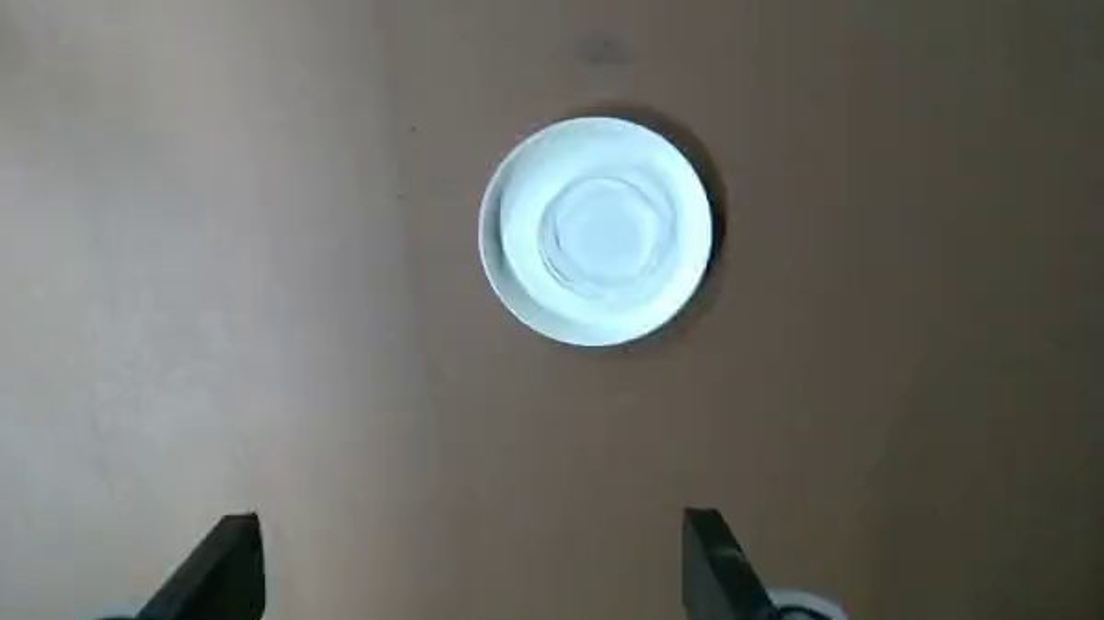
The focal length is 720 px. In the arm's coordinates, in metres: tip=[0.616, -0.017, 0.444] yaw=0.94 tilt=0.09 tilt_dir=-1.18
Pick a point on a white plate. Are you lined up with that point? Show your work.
White plate: pixel (595, 218)
Going straight down, the gripper lands at: (534, 231)
Error right in the image ~ 0.048 m
Error up in the image ~ 0.010 m
Image right, in the arm's axes = (cos(yaw), sin(yaw)) = (cos(0.94), sin(0.94)) = (0.590, 0.808)
Image up, in the arm's axes = (-sin(yaw), cos(yaw)) = (-0.808, 0.590)
Move = error right * image right + error up * image up = 0.048 * (0.590, 0.808) + 0.010 * (-0.808, 0.590) = (0.020, 0.045) m
Target = tip + move = (0.616, -0.017) + (0.020, 0.045) = (0.636, 0.028) m
Distance to move = sqrt(0.020**2 + 0.045**2) = 0.049 m
Lined up (within 0.02 m)? 0.049 >= 0.02, so no
